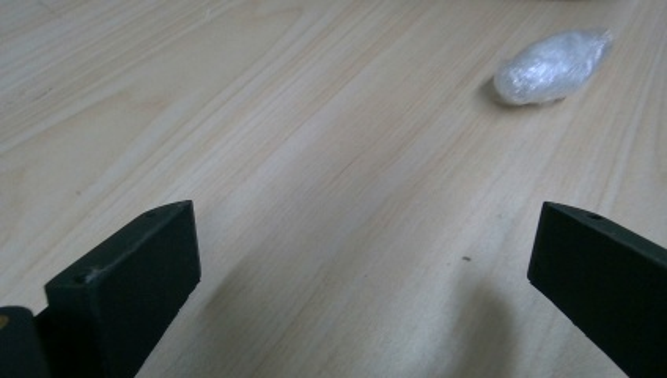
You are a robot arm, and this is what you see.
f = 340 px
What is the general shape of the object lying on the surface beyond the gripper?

Elongated and irregular, tapering at one end.

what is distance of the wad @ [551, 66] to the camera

Approx. 0.129 meters.

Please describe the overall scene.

A pale surface with a wood-grain pattern fills most of the view, and a shiny, translucent wrapped item lies toward the upper right. Two black gripper jaws enter from the lower left and lower right, with soft shadows on the surface between them.

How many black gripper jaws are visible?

Two jaws.

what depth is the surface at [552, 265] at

Approx. 0.079 meters.

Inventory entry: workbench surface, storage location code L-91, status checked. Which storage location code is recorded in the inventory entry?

The recorded storage location code is L-91.

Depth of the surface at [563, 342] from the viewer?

Approx. 0.100 meters.

